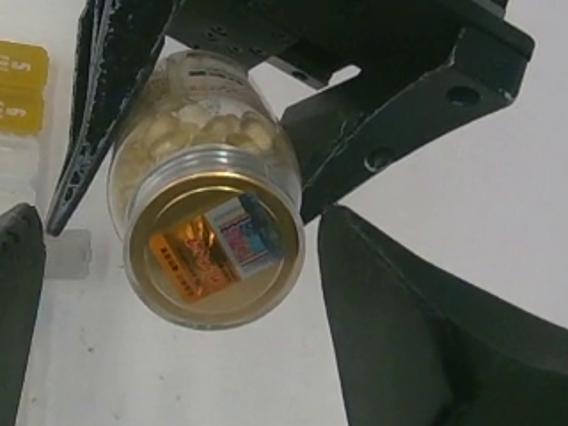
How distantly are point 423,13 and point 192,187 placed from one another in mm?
71

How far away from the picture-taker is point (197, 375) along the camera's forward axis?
444mm

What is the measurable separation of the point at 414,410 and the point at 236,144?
0.080 m

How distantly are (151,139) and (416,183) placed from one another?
1.317 ft

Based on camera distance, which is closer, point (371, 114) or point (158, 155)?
point (158, 155)

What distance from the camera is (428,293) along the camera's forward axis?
0.101 meters

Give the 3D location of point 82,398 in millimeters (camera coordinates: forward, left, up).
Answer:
(411, 120, -110)

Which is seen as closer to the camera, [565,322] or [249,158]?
[249,158]

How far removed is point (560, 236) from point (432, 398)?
0.552 meters

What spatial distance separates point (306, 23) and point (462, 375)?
131 mm

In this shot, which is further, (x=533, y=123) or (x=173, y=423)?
(x=533, y=123)

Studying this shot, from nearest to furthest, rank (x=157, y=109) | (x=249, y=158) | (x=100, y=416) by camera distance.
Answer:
(x=249, y=158), (x=157, y=109), (x=100, y=416)

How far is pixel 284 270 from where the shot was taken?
154mm

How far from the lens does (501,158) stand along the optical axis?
587 millimetres

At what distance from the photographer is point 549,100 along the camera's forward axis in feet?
2.049

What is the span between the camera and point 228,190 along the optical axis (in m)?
0.144

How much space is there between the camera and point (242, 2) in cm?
19.3

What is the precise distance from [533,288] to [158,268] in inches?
19.02

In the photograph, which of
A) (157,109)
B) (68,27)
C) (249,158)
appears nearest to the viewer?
(249,158)

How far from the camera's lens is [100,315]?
422 millimetres

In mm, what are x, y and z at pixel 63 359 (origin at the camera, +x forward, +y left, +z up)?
(409, 132, -87)

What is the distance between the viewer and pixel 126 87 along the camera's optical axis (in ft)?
0.583

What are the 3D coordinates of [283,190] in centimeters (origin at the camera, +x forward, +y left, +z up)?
(15.2, 0.1, 0.5)
